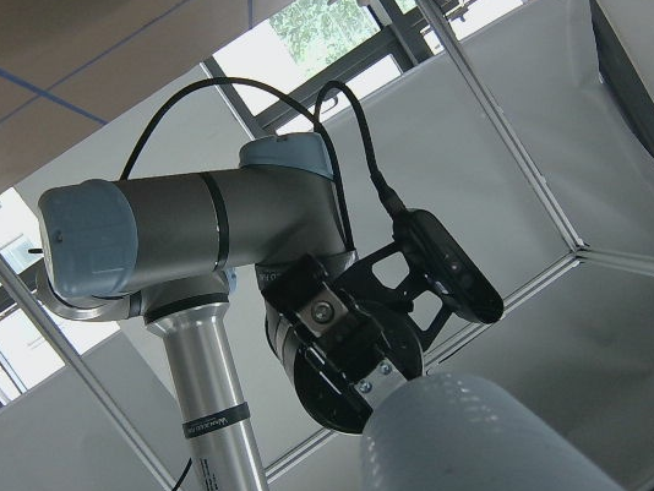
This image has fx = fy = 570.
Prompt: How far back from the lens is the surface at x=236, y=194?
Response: ~0.415 m

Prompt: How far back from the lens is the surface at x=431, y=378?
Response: ~0.203 m

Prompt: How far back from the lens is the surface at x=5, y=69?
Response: ~0.752 m

